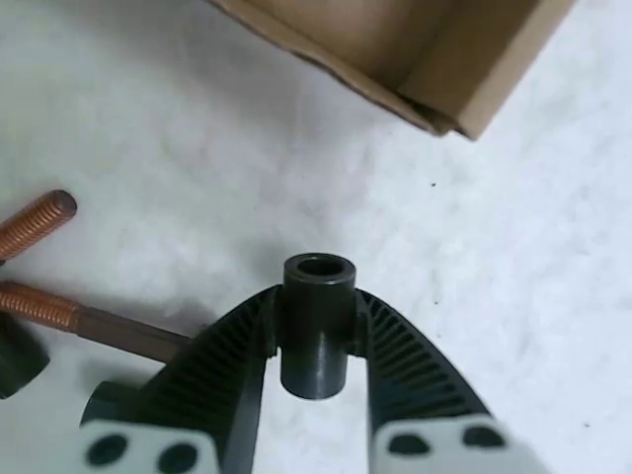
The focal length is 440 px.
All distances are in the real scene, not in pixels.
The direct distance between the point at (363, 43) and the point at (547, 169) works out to six centimetres.
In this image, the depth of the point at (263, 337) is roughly eleven centimetres.
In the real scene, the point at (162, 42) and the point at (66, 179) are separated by five centimetres, point to point.
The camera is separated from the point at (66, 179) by thirteen centimetres.
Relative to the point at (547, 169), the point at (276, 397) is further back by three centimetres.
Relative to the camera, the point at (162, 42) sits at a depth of twelve centimetres.
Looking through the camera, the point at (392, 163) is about thirteen centimetres away.
